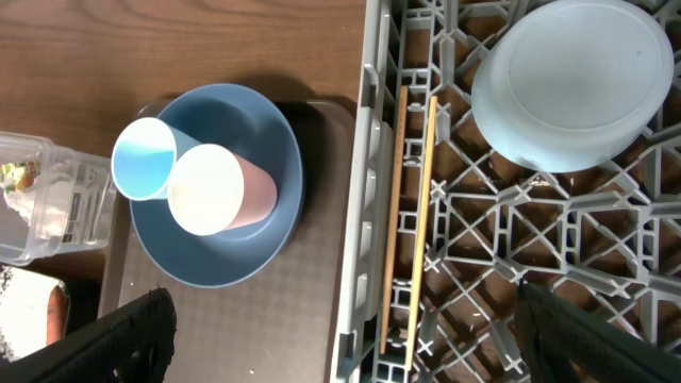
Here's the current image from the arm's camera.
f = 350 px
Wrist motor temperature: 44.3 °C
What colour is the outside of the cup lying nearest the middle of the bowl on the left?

The outside of that cup is pink.

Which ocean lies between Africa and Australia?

The Indian Ocean lies between Africa and Australia.

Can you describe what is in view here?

Two cups lie in a blue bowl on a greyish-brown tray, on a wooden surface. To the right is a grey rack holding a pair of chopsticks and a pale upturned bowl. A clear container is partly visible at the left edge, and dark gripper fingers show at the bottom.

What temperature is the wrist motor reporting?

44.3 °C

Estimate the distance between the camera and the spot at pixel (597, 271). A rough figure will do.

Approx. 10 inches.

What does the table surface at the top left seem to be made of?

Brown wood

